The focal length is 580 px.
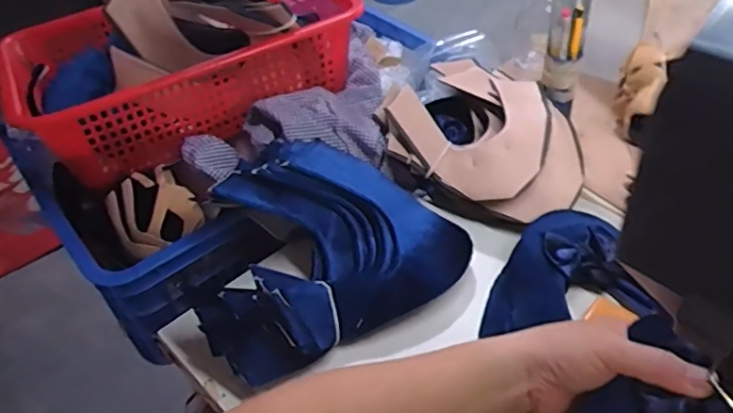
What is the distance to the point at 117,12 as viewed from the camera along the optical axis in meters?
0.631

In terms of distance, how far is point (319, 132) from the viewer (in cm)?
67.8

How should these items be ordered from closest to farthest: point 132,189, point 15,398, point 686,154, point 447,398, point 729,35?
point 729,35, point 686,154, point 447,398, point 132,189, point 15,398

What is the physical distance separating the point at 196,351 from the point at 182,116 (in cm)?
25.7

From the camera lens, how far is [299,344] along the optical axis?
21.77 inches

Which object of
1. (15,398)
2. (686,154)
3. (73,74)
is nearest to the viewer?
(686,154)

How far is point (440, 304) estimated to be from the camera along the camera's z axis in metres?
0.600

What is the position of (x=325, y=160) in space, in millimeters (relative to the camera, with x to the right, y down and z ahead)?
(-46, -51, 655)

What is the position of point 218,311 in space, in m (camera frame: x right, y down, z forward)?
(-0.137, 0.097, 0.537)

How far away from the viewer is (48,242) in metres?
1.593

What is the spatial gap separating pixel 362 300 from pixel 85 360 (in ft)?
3.162

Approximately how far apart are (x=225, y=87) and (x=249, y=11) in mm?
91

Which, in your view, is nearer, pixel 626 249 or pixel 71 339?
pixel 626 249

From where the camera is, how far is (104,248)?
26.79 inches

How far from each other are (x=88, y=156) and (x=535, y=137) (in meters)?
0.497

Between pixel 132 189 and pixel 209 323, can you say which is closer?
pixel 209 323

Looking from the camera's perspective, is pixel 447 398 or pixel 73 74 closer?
pixel 447 398

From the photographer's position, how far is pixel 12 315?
4.857 feet

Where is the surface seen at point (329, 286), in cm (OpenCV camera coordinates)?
(-3.7, 8.0, 58.5)

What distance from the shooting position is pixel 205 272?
68.0cm

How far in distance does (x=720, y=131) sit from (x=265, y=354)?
0.429m

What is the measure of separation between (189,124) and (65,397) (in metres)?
0.885

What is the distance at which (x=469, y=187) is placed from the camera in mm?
685
